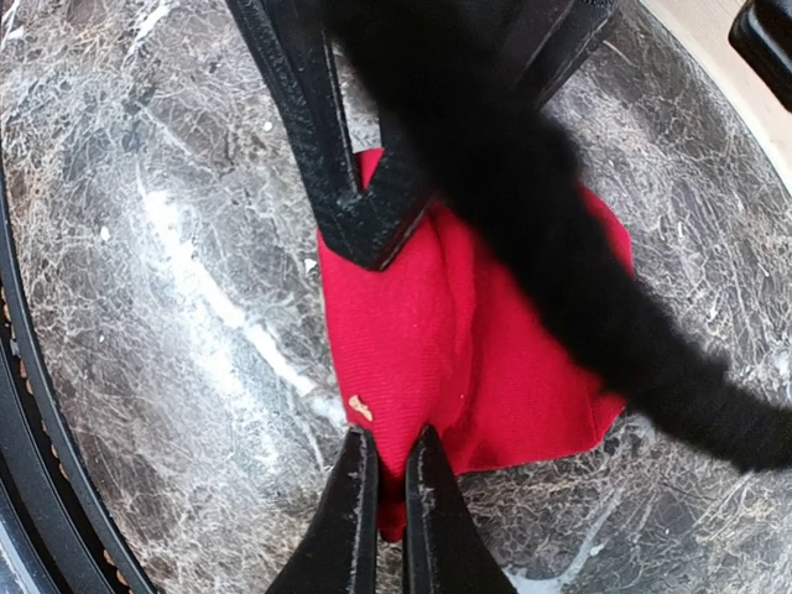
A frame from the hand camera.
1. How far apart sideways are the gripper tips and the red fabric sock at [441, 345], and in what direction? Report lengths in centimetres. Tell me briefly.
Something like 1.0 centimetres to the right.
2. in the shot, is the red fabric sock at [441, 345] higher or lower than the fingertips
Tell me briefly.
In the shot, the red fabric sock at [441, 345] appears higher than the fingertips.
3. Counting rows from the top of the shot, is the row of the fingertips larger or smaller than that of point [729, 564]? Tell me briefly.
The row number is smaller for the fingertips.
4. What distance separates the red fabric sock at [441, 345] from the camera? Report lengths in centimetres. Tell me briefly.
Around 8.3 centimetres.
